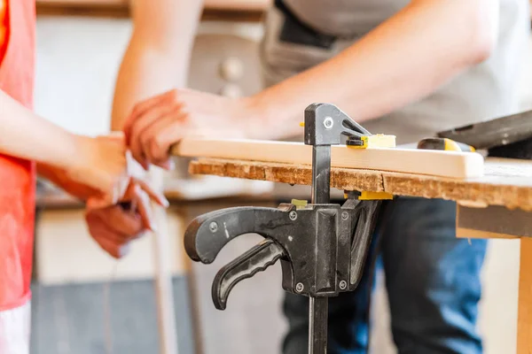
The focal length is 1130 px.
Looking through the camera, the light wood plank near x=338, y=157 is about 125cm away.
The camera depth at the yellow clamp part near x=376, y=142 is 124cm.
The photo places the clamp handle near x=231, y=228 at a depth of 116cm.
The Euclidean distance from the clamp metal bar near x=319, y=198 to the light wood plank near x=338, y=157 measures 6cm.
The distance from the yellow clamp part near x=376, y=142 to the clamp handle near x=231, y=228 is 20cm.
The length of the clamp handle near x=231, y=228 is about 12cm.
The estimate for the length of the yellow clamp part near x=376, y=142 is 5cm.
